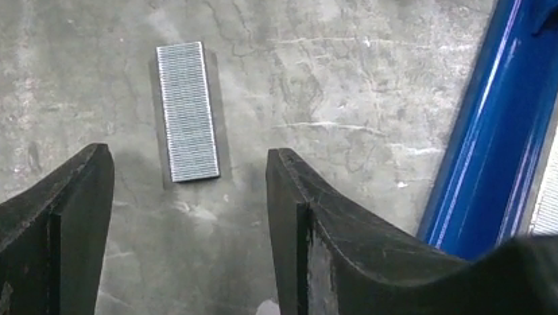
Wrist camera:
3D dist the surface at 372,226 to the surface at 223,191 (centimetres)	6.8
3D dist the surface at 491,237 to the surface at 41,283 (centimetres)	10.1
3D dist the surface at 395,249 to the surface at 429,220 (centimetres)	7.2
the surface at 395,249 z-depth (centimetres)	8.3
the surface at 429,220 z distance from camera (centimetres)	15.2
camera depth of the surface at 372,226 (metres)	0.095
